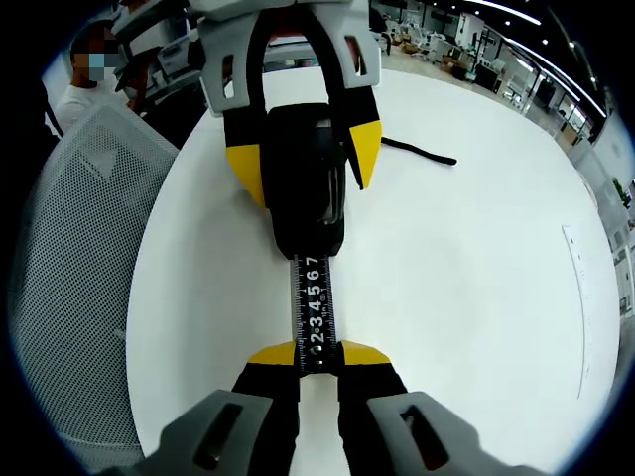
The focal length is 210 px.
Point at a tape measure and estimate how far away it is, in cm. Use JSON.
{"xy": [316, 339], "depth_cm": 11.3}
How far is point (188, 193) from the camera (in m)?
0.186
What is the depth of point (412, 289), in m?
0.139
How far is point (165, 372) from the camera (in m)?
0.111
